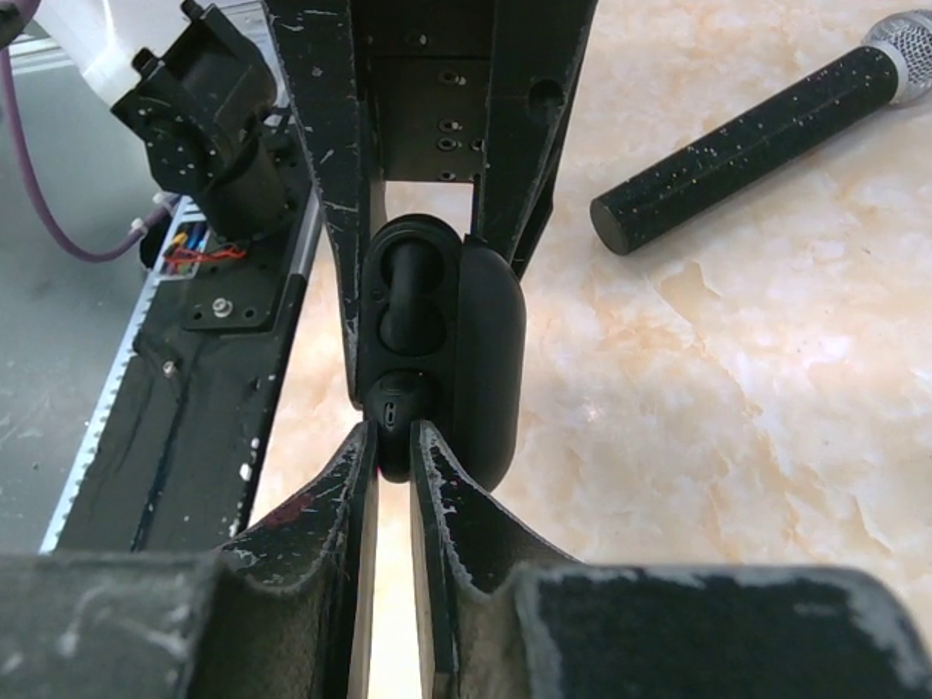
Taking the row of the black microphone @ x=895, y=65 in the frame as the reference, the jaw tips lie below it.
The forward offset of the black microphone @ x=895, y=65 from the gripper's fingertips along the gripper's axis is 27.7 cm.
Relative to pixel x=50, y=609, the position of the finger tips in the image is higher.
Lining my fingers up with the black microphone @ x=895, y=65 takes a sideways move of 28.3 cm right.
